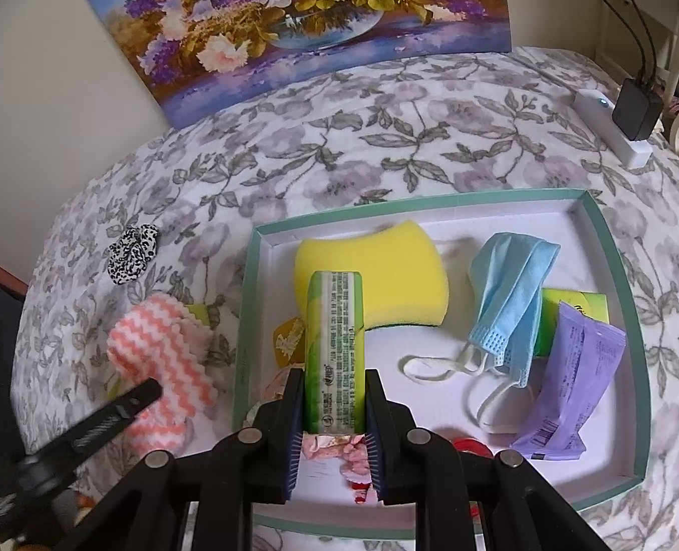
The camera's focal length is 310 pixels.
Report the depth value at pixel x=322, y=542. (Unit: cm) Approximately 15.7 cm.
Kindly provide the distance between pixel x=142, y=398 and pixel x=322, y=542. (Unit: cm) Roughly 16.3 cm.
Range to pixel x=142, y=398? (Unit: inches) It's about 6.5 in away.
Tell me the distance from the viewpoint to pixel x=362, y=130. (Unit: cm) Roughly 31.6 cm.
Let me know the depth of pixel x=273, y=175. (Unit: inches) Somewhere near 12.6 in.
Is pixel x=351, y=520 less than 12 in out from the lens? yes
